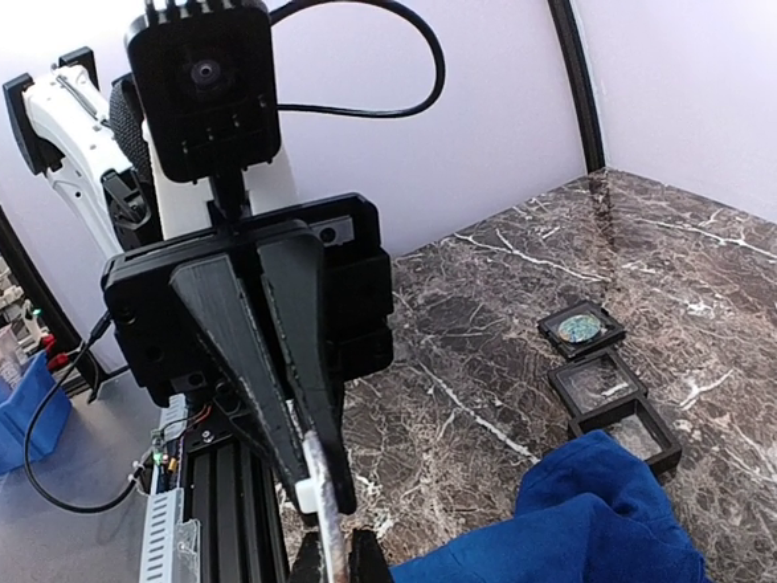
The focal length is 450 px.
Q: To tow the blue cloth @ (596, 557) closer to the centre of the photo, which side of it should the rope be tied to, left or right?
A: left
Q: Want the blue cloth @ (596, 557) farther from the image centre? Push it from which side, left or right?
A: left
